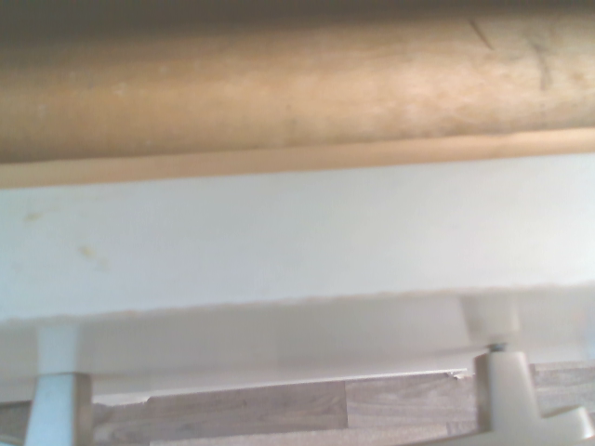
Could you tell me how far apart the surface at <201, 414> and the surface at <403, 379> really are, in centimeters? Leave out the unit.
31.5
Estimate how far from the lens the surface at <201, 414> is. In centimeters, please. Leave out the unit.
86.3
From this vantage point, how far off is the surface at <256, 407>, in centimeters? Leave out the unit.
86.9
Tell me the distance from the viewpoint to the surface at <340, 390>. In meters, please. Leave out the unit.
0.879
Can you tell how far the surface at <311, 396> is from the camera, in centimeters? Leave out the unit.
87.6
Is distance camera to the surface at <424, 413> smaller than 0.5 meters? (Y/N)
N
